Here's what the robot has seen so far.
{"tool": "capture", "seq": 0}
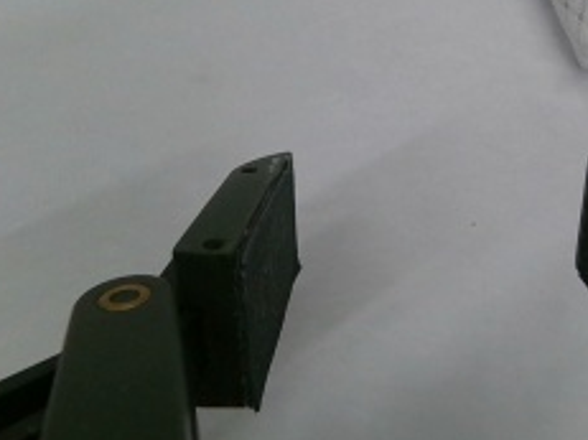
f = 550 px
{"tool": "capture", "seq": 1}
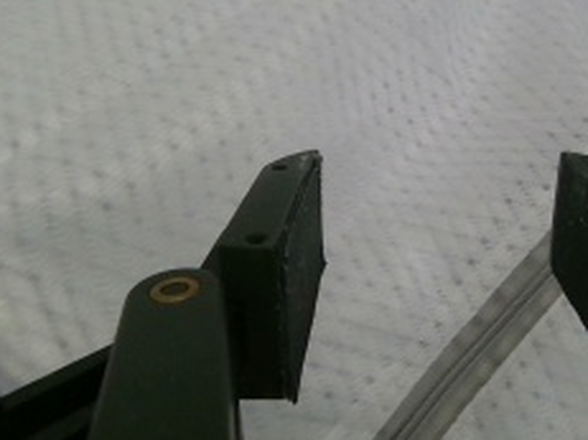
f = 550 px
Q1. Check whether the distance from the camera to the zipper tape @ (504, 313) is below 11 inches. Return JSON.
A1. {"estimate": true}

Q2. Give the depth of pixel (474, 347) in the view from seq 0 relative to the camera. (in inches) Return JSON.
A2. {"estimate_in": 5.3}

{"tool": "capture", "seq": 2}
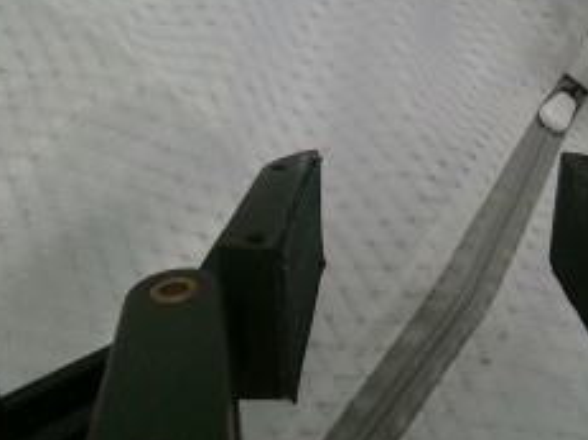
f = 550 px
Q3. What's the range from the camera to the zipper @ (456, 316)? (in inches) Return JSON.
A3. {"estimate_in": 6.0}

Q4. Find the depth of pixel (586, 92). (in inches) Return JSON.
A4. {"estimate_in": 7.5}

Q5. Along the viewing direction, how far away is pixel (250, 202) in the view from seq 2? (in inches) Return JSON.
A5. {"estimate_in": 3.5}

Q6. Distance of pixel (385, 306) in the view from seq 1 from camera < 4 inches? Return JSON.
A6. {"estimate": false}

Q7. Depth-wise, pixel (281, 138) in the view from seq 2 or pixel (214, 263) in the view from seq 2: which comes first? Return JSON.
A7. {"estimate": "pixel (214, 263) in the view from seq 2"}

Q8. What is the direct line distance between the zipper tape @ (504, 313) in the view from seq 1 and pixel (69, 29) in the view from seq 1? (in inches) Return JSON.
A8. {"estimate_in": 5.8}

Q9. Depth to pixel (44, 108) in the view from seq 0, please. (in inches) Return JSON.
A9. {"estimate_in": 5.7}

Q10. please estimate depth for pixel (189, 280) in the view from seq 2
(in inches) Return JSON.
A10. {"estimate_in": 3.0}

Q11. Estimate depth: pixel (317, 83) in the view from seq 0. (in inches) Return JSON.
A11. {"estimate_in": 6.1}

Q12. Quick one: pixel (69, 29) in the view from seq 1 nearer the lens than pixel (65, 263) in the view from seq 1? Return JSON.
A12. {"estimate": false}

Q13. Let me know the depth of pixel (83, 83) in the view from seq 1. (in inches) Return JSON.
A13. {"estimate_in": 6.2}

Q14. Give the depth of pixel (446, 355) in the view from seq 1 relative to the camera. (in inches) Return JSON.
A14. {"estimate_in": 5.9}

